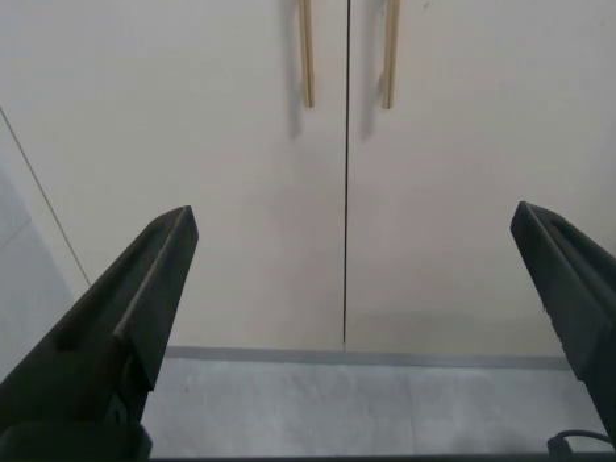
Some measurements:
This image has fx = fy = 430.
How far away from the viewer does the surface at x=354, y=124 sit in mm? Estimated at 480 mm.
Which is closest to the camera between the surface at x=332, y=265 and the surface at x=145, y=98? That would be the surface at x=145, y=98.
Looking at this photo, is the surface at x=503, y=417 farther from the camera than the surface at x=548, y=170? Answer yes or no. yes
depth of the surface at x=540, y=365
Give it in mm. Its depth is about 804 mm.
